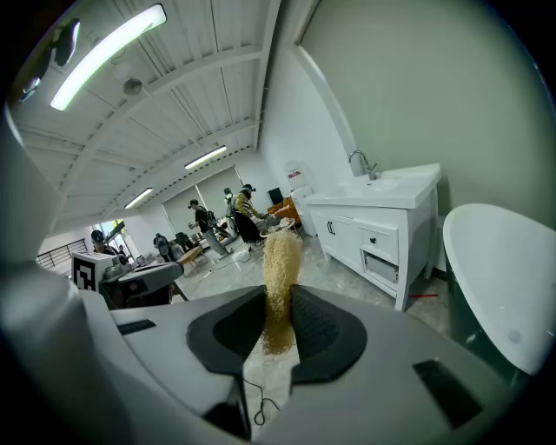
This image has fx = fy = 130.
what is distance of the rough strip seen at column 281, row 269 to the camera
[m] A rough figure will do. About 0.1 m.
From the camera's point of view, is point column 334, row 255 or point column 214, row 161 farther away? Point column 214, row 161.
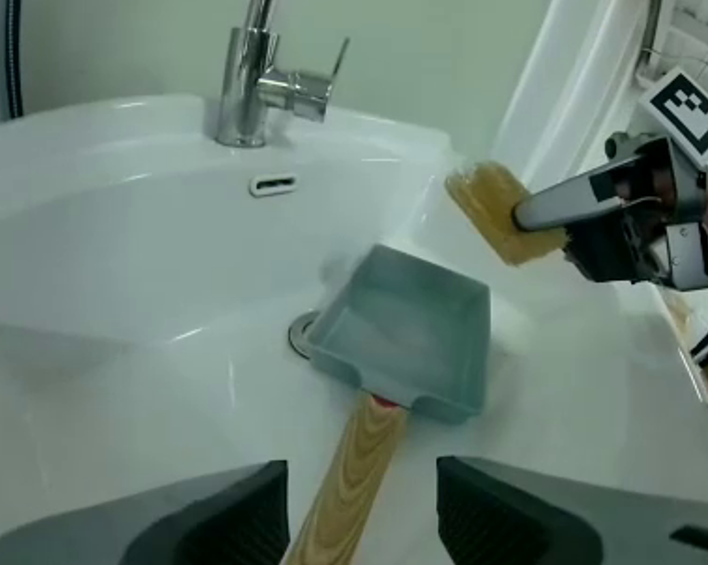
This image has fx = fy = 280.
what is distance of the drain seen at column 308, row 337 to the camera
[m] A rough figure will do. About 0.2 m.
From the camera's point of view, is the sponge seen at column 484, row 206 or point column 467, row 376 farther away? Point column 467, row 376.
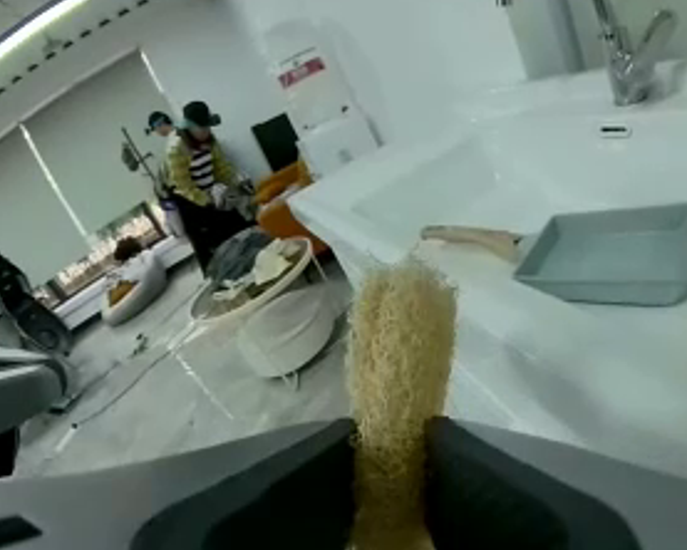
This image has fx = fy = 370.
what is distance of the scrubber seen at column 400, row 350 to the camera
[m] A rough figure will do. About 0.1 m.
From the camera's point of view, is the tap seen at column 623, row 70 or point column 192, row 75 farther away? Point column 192, row 75.
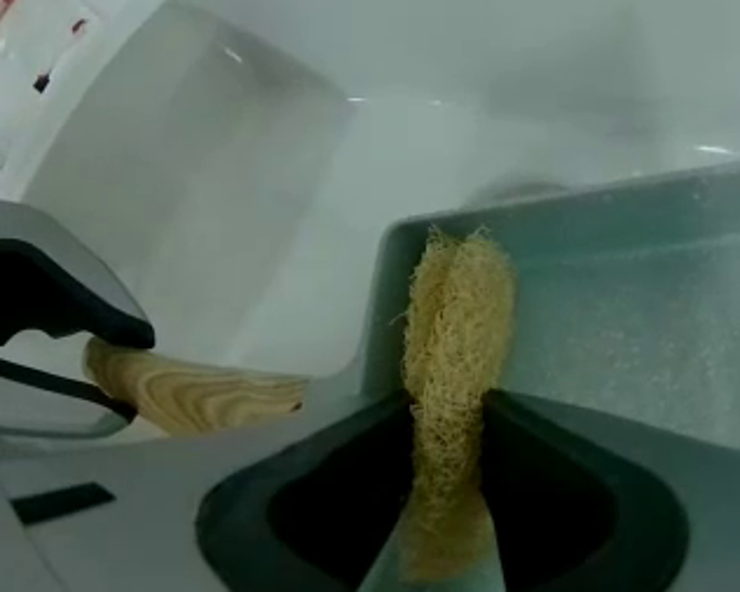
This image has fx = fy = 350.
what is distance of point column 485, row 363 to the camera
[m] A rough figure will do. About 0.1 m.
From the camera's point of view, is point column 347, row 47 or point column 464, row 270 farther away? Point column 347, row 47.
